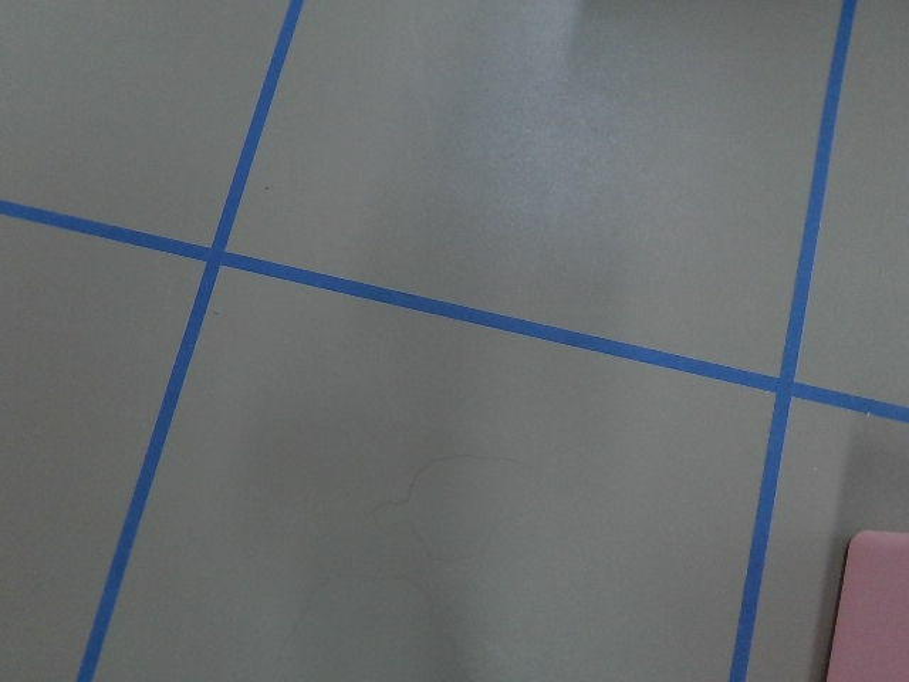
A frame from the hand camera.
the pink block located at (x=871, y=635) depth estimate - 14.9 inches
